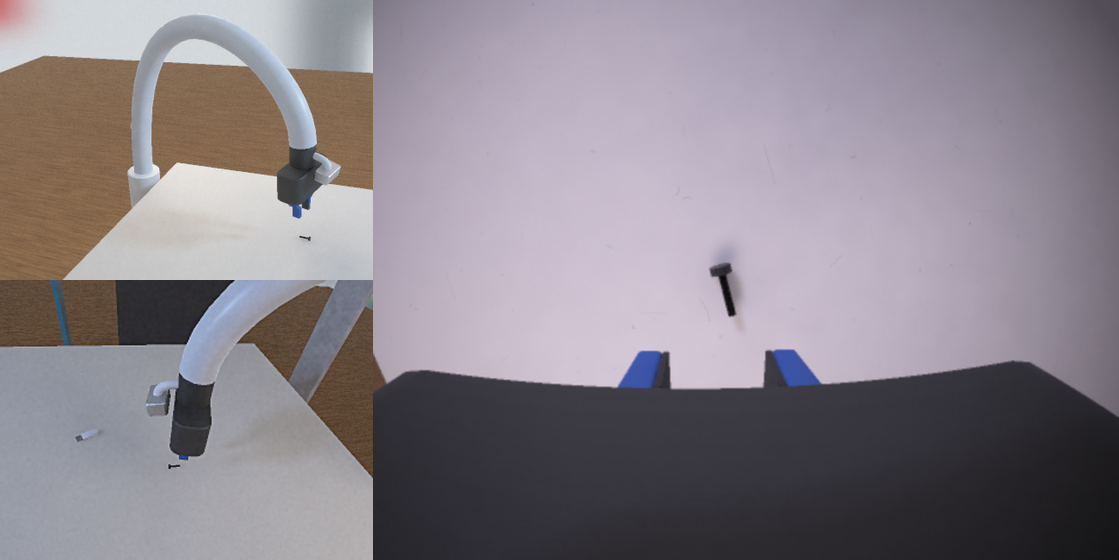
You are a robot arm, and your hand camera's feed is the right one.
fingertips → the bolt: 6cm
